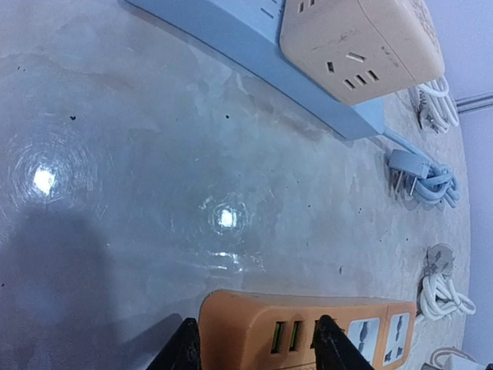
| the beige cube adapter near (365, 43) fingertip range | 11.4 cm. |
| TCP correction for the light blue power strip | Left: 0.8 cm, up: 10.0 cm. |
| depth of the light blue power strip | 10.9 cm. |
